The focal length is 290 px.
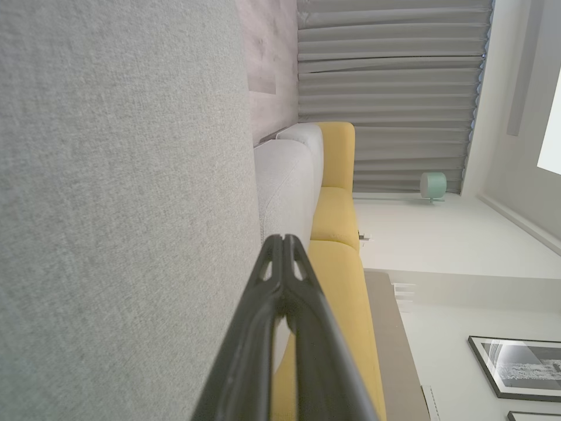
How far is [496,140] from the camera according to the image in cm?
323.1

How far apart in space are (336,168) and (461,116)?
1725 mm

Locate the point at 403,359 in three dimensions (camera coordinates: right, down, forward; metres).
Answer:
(0.569, 0.688, 1.273)

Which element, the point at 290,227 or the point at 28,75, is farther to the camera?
the point at 290,227

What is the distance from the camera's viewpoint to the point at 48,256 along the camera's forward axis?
0.111m

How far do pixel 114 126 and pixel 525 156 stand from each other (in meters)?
3.634

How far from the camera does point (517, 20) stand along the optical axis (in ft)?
9.219

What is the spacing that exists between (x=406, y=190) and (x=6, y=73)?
397.9 centimetres

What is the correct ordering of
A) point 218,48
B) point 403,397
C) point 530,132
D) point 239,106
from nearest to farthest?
point 218,48
point 239,106
point 403,397
point 530,132

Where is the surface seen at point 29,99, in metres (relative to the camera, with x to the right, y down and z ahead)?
(-0.094, -0.042, 0.105)

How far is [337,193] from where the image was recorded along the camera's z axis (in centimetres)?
266.4

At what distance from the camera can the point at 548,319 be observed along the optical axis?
180.7 cm

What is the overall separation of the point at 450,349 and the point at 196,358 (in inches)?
74.72

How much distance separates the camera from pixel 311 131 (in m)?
2.178

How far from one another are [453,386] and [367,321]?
749mm

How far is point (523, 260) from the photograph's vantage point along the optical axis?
2018 mm

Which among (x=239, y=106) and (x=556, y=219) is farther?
(x=556, y=219)

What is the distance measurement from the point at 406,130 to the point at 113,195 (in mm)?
3761

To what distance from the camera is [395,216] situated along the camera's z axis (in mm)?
2941

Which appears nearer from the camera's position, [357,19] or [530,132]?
[530,132]

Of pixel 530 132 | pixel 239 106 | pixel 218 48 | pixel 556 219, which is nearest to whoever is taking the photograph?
pixel 218 48

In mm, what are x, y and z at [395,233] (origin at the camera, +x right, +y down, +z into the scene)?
(1032, 203, 2552)

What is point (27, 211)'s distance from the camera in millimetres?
104
